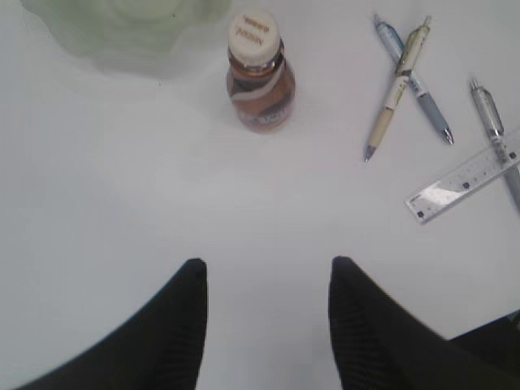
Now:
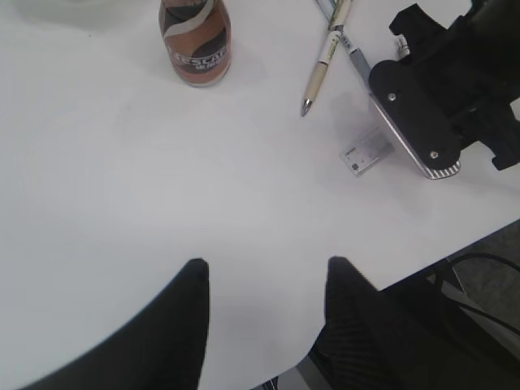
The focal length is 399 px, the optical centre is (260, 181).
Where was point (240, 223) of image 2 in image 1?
[301, 268]
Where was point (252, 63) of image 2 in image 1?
[315, 108]
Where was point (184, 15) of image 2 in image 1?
[250, 86]
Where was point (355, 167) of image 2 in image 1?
[420, 215]
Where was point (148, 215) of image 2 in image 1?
[213, 257]
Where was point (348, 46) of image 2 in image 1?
[416, 90]
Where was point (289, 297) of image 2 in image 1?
hidden
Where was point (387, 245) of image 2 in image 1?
[453, 298]
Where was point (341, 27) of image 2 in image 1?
[409, 72]
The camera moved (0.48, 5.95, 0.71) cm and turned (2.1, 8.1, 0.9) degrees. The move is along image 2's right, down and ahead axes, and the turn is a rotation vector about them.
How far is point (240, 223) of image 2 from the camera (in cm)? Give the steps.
In image 1: (301, 268)
Lens distortion: small
Corrected for the turn = (301, 268) rotated by (-2.1, -8.1, -0.9) degrees = (246, 283)
Parallax in y = 283 - 223 = 60 px
Pixels from centre = 283 - 181 = 102 px
Depth = (focal length * move down - pixels from centre * move ahead) / parallax = (399 * 5.95 - 102 * 0.71) / 60 = (2374.05 - 72.42) / 60 = 2301.63 / 60 = 38.4 cm
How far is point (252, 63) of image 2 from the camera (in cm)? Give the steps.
In image 1: (315, 108)
Lens distortion: small
Corrected for the turn = (315, 108) rotated by (-2.1, -8.1, -0.9) degrees = (257, 123)
Parallax in y = 123 - 63 = 60 px
Pixels from centre = 123 - 181 = -58 px
Depth = (focal length * move down - pixels from centre * move ahead) / parallax = (399 * 5.95 - (-58) * 0.71) / 60 = (2374.05 - (-41.18)) / 60 = 2415.23 / 60 = 40.3 cm
